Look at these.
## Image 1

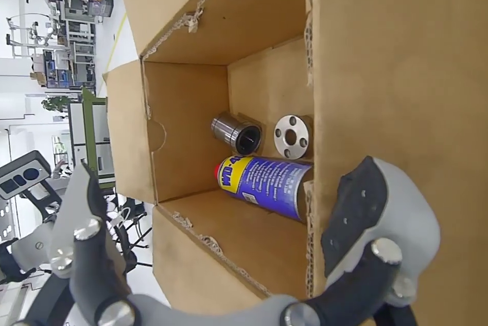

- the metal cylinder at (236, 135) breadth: 0.041 m
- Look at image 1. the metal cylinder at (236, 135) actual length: 0.085 m
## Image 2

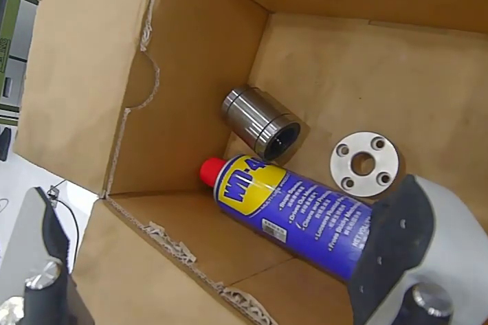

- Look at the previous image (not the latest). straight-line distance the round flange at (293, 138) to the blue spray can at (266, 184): 0.073 m
